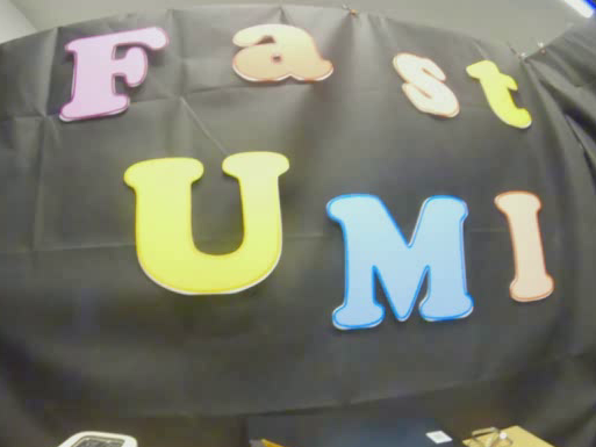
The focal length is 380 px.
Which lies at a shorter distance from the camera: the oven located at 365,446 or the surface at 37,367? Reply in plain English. That would be the oven located at 365,446.
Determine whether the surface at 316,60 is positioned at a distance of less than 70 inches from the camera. yes
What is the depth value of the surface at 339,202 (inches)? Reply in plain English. Depth: 32.7 inches.
